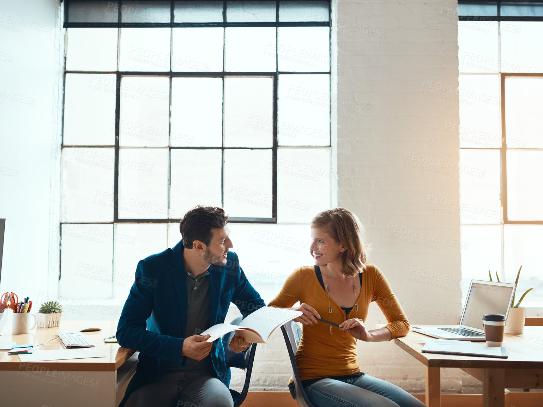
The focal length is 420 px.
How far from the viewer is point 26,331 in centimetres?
218

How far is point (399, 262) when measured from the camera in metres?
2.85

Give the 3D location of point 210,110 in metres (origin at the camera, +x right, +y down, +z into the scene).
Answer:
(-0.46, -0.71, 3.18)

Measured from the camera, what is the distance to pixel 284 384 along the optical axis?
2.87 m

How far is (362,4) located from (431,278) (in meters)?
1.97

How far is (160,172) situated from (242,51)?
1123 mm

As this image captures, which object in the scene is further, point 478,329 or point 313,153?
point 313,153

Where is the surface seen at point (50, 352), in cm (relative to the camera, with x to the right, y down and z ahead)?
(-92, 62, 174)

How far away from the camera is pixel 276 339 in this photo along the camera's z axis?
2863 mm

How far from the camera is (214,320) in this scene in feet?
6.43

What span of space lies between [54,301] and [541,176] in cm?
362

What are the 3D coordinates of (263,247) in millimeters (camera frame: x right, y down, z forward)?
(-61, 327, 3101)

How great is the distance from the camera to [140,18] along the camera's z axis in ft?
10.5

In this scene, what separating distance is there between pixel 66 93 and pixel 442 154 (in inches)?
111

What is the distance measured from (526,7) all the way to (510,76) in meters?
0.58

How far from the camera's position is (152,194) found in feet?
10.3

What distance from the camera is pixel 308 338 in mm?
1987

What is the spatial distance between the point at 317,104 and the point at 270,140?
0.45 metres

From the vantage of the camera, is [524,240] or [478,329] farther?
[524,240]

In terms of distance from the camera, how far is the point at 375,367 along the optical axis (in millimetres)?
2838
